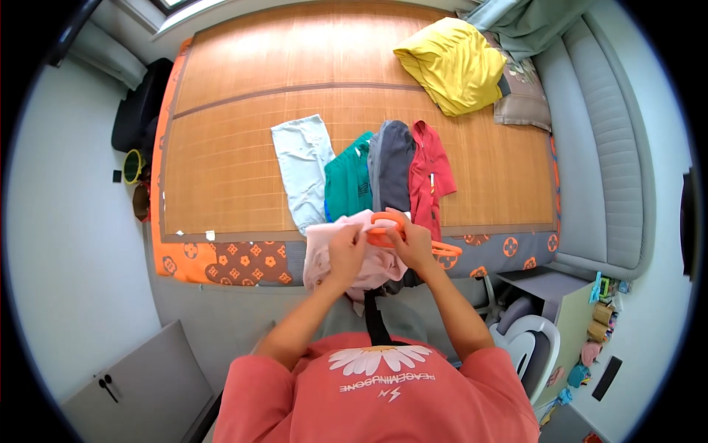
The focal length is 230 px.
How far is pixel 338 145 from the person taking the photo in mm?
772

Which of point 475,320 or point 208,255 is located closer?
point 475,320

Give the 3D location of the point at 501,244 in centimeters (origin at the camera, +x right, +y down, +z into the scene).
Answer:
(61.4, 8.4, 78.8)

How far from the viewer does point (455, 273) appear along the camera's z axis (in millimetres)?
799

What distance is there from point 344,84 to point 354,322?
2.680 feet

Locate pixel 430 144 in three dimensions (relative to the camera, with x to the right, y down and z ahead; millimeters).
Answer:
(282, -286, 748)

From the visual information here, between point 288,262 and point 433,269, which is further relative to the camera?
point 288,262

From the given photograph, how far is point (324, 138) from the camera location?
759 millimetres

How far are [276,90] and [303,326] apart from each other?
83.1 cm

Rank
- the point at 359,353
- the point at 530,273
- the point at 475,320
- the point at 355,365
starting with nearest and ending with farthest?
1. the point at 355,365
2. the point at 359,353
3. the point at 475,320
4. the point at 530,273

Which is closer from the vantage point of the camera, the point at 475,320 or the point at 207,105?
the point at 475,320

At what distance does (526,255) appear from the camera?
0.781 m

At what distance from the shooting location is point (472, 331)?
32.7cm

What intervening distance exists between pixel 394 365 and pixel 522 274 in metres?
1.159

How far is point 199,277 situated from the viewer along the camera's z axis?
2.474 ft

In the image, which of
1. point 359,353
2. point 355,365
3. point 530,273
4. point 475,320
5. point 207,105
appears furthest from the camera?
point 530,273

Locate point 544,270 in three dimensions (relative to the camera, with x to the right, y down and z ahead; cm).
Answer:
(117.4, 28.6, 98.6)

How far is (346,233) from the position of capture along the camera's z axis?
425mm

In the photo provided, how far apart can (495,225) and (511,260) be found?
17.7 centimetres

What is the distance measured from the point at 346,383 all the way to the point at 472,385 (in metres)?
0.153

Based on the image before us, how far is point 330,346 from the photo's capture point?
384 millimetres

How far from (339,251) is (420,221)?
418 mm

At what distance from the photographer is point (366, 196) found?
76.2 centimetres
